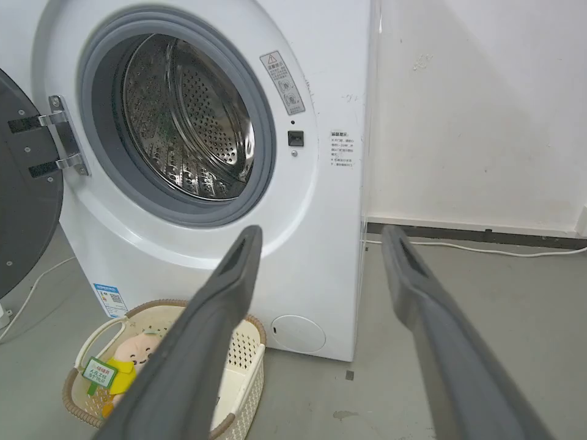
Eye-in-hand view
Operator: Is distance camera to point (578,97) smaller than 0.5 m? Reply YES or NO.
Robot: NO.
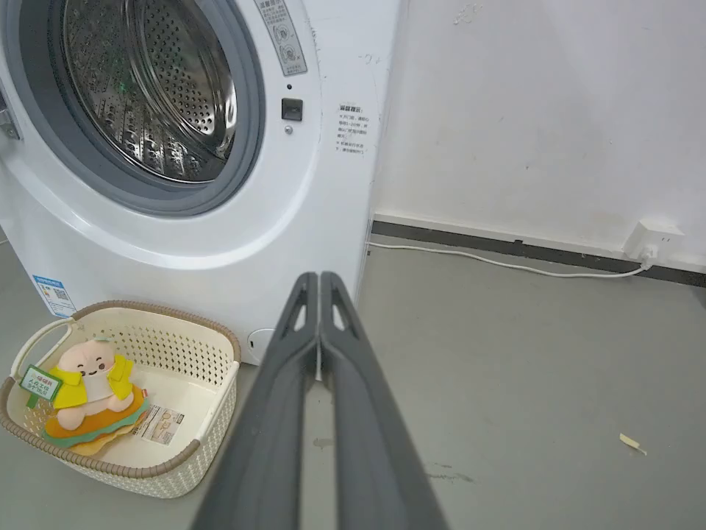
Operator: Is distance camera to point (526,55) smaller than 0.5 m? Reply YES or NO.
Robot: NO.
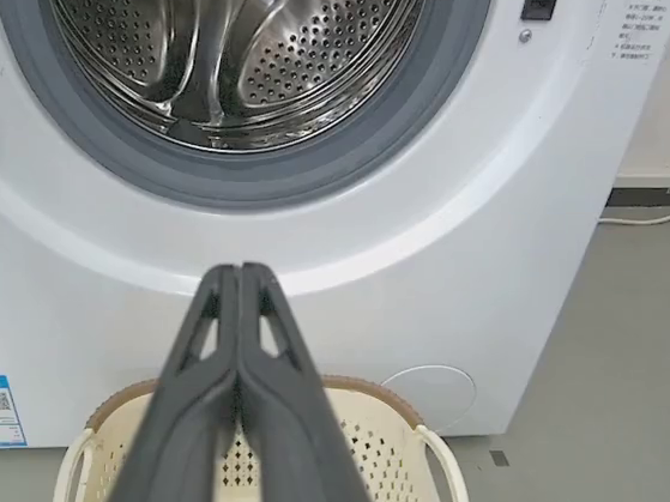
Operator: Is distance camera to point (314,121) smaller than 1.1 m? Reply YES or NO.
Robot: YES.
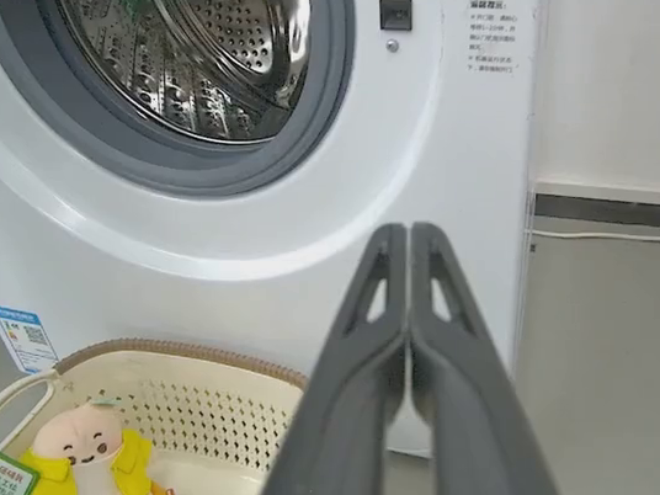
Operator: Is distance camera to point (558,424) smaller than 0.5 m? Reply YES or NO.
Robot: NO.
